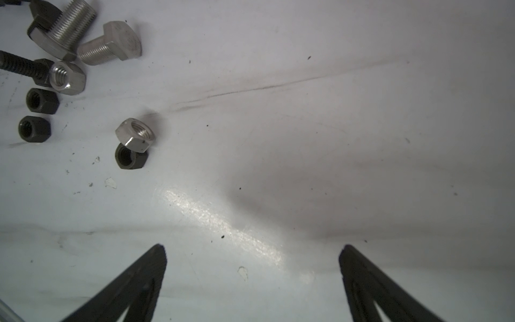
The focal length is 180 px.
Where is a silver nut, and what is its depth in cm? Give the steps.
Location: (135, 134)
Opposite edges: (125, 146), (144, 124)
Size in pixels = √((144 - 125)² + (146 - 124)²) = 29 px
Real size ≈ 2.3 cm
Distance from the camera = focal length · real size / size in pixels = 180 · 2.3 / 29 = 14.3 cm
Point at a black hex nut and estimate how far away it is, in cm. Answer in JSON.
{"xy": [41, 99], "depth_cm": 16.2}
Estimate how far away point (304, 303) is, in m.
0.132
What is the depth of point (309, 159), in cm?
12.8
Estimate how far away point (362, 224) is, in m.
0.123
